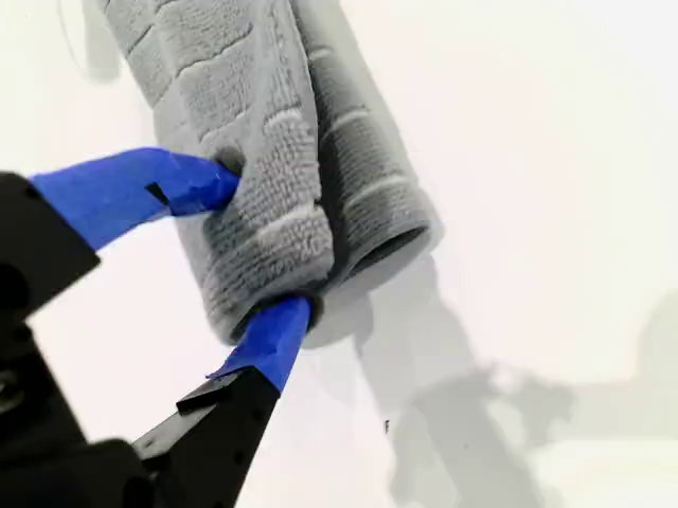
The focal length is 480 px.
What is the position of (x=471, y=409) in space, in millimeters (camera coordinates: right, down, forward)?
(45, 54, 168)

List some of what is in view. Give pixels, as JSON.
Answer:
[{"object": "towel", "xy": [266, 139]}]

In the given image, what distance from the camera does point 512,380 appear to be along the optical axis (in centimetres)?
15.8

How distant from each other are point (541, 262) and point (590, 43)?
0.06 metres

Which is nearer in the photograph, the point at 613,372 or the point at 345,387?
the point at 613,372

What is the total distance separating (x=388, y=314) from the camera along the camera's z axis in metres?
0.18

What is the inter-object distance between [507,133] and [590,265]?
46 mm

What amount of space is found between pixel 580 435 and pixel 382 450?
0.246 ft

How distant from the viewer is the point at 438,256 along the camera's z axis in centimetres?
16.8

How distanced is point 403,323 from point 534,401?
0.169 ft

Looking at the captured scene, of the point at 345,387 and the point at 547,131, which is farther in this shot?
the point at 345,387

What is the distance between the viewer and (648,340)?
0.13m

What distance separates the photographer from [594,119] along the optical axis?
13.2 centimetres

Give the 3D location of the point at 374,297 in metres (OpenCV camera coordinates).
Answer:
(0.012, 0.017, 0.187)

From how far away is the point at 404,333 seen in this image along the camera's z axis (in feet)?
0.60

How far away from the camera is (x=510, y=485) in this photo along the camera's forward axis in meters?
0.16

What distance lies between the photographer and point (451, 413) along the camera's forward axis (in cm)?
17.3
